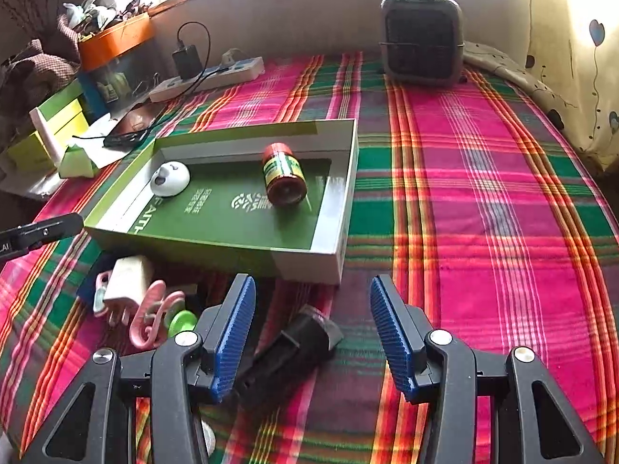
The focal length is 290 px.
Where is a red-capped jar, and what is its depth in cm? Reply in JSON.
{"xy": [283, 174], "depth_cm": 21.9}
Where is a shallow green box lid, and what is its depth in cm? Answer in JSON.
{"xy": [307, 260], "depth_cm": 16.8}
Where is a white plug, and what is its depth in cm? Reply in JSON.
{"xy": [128, 279], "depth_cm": 17.4}
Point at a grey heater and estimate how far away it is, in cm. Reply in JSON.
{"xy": [422, 38], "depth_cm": 32.4}
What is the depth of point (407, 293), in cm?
16.9
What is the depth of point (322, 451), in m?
0.111
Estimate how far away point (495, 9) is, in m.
0.387
